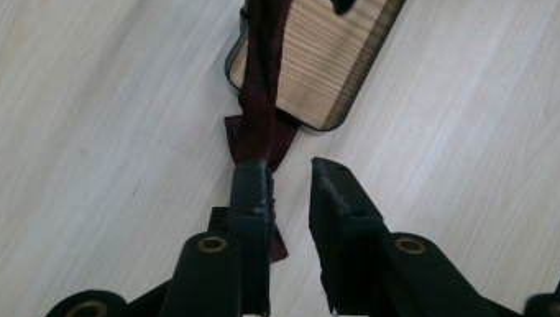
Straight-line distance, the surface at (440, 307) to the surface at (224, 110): 0.25 metres.
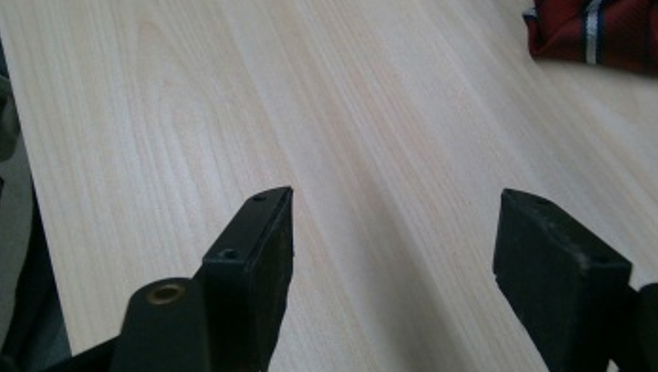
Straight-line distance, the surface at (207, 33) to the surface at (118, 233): 0.10 metres.
